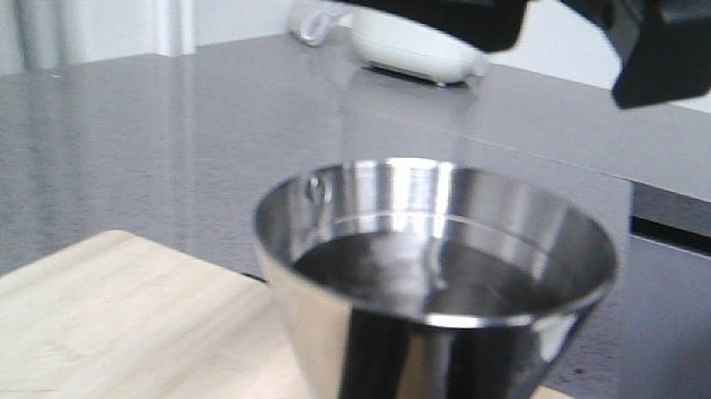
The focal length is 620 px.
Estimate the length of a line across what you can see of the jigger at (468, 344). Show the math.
Actual size ~ 3.6 cm
Opposite edges: (311, 393), (592, 307)
Size in pixels = sqrt((592 - 311)**2 + (393 - 307)**2) = 294 px
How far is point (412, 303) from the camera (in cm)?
9.7
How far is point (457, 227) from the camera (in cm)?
9.9
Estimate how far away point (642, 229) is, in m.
0.653
